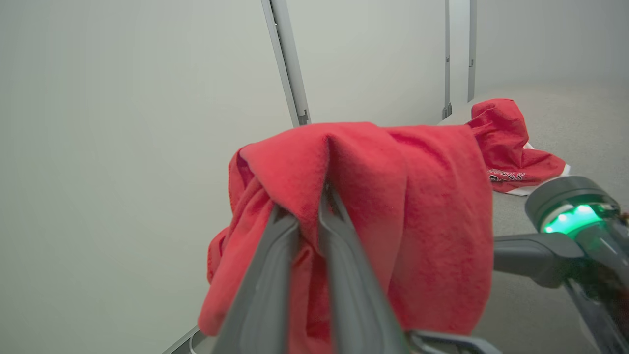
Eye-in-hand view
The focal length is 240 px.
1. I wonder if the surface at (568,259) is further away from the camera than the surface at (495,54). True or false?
False
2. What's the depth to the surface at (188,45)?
0.519 meters
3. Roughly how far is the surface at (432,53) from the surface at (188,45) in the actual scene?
1.208 meters
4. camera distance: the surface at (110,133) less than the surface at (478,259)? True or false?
False
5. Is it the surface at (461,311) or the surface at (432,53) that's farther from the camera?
The surface at (432,53)
